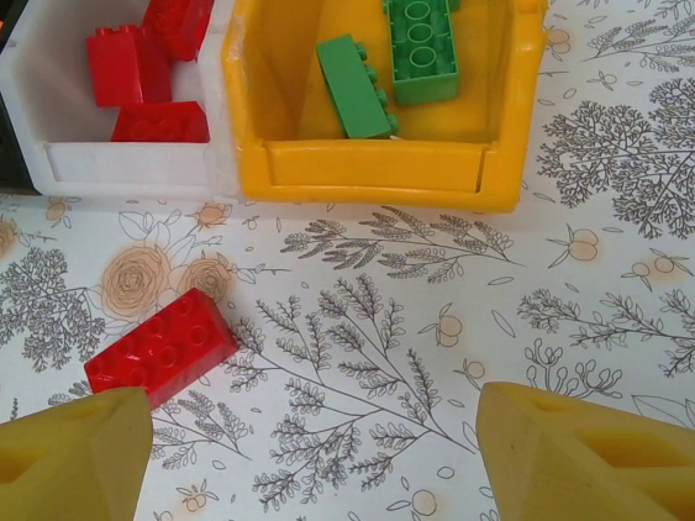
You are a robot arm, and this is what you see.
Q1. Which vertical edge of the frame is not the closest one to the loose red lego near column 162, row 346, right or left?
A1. Right

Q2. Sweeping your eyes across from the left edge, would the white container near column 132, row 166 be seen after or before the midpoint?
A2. Before

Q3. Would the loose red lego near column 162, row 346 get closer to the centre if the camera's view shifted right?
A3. No

